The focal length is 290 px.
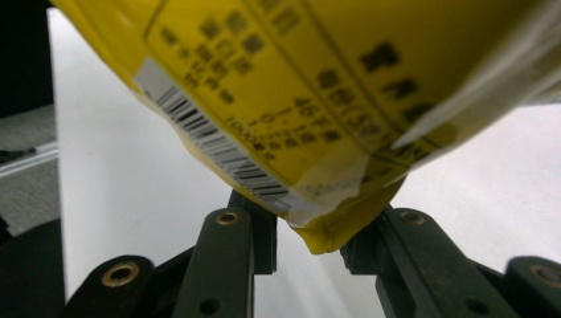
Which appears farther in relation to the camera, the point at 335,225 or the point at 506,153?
the point at 506,153

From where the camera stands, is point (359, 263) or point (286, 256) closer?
point (359, 263)

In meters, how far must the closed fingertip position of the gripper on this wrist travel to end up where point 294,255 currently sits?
0.05

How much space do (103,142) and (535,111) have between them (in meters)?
0.29

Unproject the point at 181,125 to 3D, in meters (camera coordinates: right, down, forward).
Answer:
(-0.017, -0.006, 0.049)

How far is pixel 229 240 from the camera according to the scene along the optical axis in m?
0.06

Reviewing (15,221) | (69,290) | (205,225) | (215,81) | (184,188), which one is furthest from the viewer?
(15,221)

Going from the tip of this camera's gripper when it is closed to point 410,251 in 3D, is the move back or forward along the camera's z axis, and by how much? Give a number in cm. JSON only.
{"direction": "back", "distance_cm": 5.1}

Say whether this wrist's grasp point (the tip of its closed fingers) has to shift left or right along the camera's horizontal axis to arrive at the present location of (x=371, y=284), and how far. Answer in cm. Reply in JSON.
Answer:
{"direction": "right", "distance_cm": 3.2}

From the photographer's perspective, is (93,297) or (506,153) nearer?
(93,297)

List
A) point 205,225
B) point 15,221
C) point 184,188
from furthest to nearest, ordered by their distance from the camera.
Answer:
point 15,221
point 184,188
point 205,225

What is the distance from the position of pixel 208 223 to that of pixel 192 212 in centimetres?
9.2

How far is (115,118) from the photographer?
0.676 feet

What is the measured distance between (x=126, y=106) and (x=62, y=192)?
3.01 inches

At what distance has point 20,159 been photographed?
100.8 centimetres

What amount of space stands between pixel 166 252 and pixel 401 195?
12.7 cm

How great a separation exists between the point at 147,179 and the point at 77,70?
151mm

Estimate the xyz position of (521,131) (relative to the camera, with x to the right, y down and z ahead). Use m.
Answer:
(0.157, -0.017, 0.186)

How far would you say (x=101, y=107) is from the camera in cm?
21.4

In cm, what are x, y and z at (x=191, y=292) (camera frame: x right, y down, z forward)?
(-1.6, 2.4, 5.1)

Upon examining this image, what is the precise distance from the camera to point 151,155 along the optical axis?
182 millimetres

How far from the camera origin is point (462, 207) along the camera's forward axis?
15.2 cm

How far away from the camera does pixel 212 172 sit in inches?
6.77

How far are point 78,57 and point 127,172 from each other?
0.16 m

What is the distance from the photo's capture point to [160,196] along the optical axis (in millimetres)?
163

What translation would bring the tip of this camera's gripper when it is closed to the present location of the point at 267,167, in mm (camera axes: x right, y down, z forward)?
(-11, -5, -61)

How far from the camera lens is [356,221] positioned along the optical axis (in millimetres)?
68
